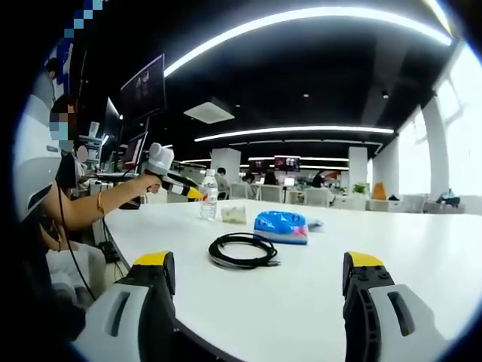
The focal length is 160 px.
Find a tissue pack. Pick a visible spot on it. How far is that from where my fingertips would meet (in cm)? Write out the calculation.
Where the fingertips would meet: at (266, 247), depth: about 12.8 cm
Tissue pack: at (282, 227), depth: about 38.0 cm
Ahead = object depth - fingertip depth = 38.0 - 12.8 = 25.2 cm
Right of the fingertips: about 6.0 cm
Down from the fingertips: about 5.5 cm
Distance = sqrt(ahead^2 + right^2 + down^2) = sqrt(25.2^2 + 6.0^2 + 5.5^2) = 26.5 cm
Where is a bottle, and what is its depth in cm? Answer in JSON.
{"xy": [209, 196], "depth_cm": 54.9}
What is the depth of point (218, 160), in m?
5.170
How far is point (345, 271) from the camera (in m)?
0.086
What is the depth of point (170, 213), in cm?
58.0
